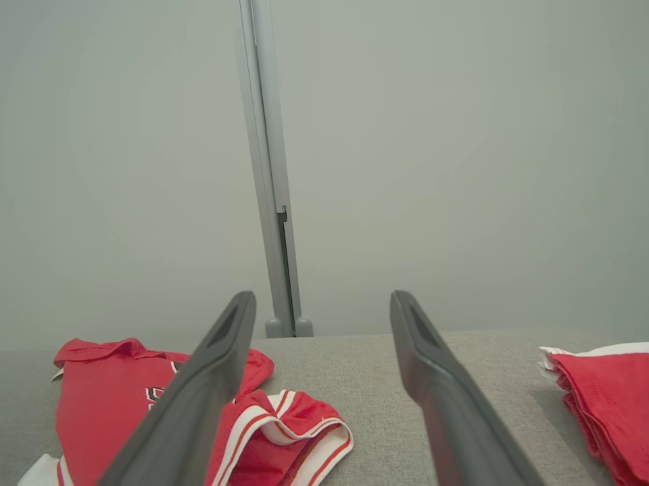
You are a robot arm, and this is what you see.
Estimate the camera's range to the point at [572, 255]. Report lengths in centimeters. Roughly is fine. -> 68 centimeters
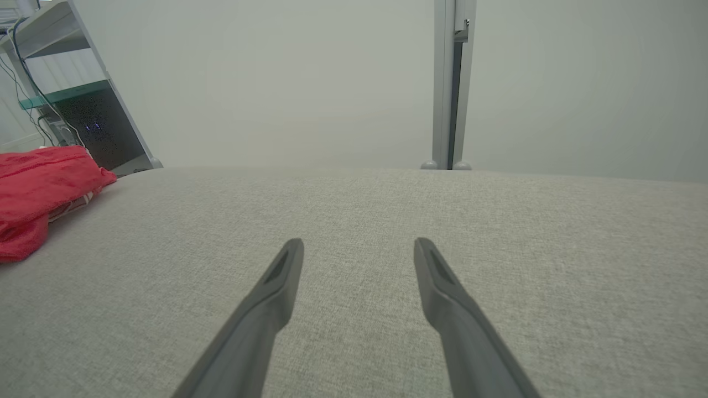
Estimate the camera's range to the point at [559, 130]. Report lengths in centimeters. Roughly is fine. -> 49 centimeters
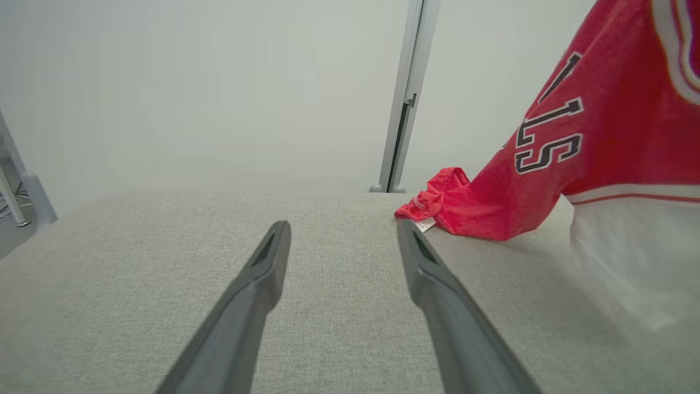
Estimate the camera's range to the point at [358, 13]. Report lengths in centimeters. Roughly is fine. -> 59 centimeters
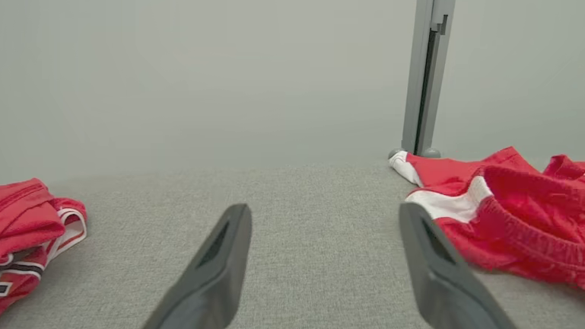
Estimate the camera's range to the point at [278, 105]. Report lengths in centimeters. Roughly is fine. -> 74 centimeters
